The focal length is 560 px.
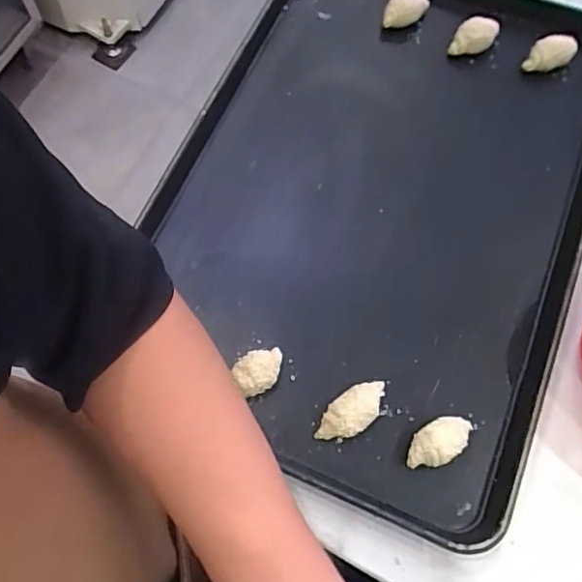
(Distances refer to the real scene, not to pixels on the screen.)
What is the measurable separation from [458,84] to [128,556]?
1.923ft

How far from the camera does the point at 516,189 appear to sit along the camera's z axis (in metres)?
0.592

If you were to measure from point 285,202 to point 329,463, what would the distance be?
0.264 meters

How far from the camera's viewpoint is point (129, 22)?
1810 millimetres

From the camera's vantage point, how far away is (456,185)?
0.590 meters

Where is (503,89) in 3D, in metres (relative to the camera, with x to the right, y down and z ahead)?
(0.239, -0.229, 0.658)

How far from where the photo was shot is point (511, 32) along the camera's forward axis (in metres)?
0.663

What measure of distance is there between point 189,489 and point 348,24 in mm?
568

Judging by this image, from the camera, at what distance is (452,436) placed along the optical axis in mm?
481

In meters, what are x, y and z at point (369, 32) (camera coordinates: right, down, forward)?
(0.092, -0.304, 0.671)

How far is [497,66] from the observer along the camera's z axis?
0.657m

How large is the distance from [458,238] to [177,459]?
37.7cm

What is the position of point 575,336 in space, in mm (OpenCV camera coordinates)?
(259, 42, 535)

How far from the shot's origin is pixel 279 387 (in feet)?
1.696

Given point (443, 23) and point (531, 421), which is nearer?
point (531, 421)

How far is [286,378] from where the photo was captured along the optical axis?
0.521 m

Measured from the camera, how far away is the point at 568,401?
52.4 cm

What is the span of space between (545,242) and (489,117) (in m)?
0.158

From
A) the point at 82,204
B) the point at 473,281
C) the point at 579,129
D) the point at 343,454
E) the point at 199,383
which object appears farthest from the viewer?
the point at 579,129

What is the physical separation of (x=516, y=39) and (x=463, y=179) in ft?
0.664

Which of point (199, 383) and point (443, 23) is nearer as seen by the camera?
point (199, 383)

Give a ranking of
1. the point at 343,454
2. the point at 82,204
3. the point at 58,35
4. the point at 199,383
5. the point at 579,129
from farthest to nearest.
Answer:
the point at 58,35 → the point at 579,129 → the point at 343,454 → the point at 199,383 → the point at 82,204
